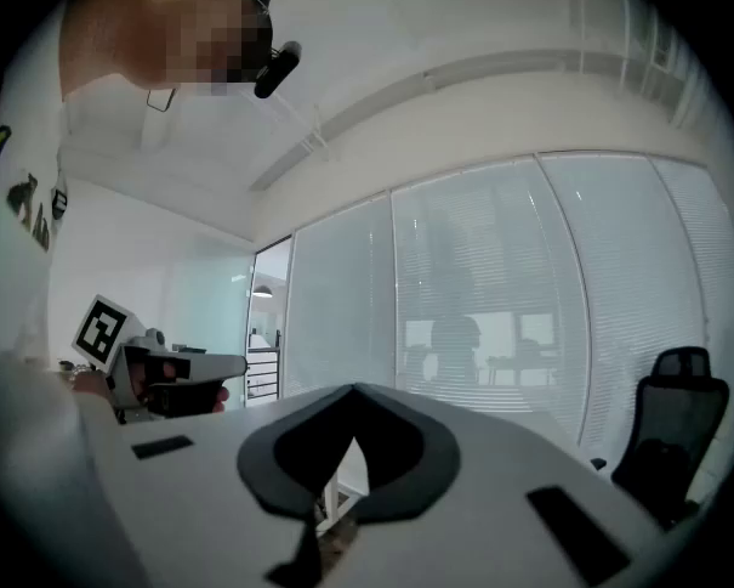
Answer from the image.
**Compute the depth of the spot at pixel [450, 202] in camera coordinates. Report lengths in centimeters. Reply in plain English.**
Along the camera's viewing axis, the spot at pixel [450, 202] is 107.0 cm out.

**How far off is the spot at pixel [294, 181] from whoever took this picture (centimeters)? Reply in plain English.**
The distance between the lens and the spot at pixel [294, 181] is 206.1 cm.

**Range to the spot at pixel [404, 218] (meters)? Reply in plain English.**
In camera coordinates, the spot at pixel [404, 218] has a depth of 1.227 m.

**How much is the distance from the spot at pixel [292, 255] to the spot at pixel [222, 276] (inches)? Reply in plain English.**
The spot at pixel [292, 255] and the spot at pixel [222, 276] are 40.6 in apart.

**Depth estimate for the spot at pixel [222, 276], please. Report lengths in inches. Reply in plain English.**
From the lens, the spot at pixel [222, 276] is about 74.9 in away.

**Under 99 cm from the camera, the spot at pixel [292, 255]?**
nope

